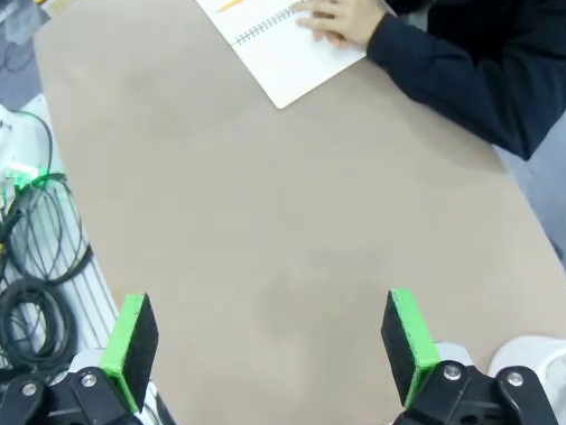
- I'd like the distance from the camera to the notebook. Answer in metres. Just the number. Not visible? Then just say "None".
= 0.603
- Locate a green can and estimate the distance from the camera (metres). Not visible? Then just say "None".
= None
- distance camera the spot at (321, 119)
Answer in metres. Just the number.
= 0.570
- What's the distance to the spot at (117, 89) from the camera position in metres? Just the number.
= 0.623
